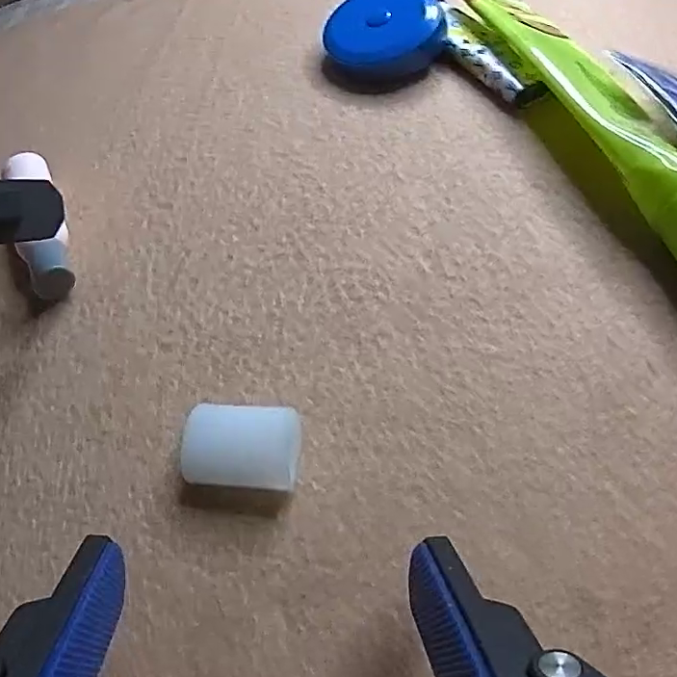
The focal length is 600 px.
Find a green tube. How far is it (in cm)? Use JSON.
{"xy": [628, 150], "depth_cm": 13.6}
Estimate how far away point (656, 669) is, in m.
0.11
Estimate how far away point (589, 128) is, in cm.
14.5
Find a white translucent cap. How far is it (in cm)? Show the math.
Position in the image: (240, 457)
Endpoints: (182, 440), (300, 451)
Size in the image = √((300 - 182)² + (451 - 440)²) = 119 px
Real size ≈ 3.1 cm
Depth = focal length × real size / size in the image = 600 × 3.1 / 119 = 15.6 cm
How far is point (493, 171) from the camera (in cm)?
17.1
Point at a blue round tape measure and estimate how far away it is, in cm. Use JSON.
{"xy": [383, 30], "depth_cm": 18.8}
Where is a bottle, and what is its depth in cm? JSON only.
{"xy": [44, 262], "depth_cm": 18.9}
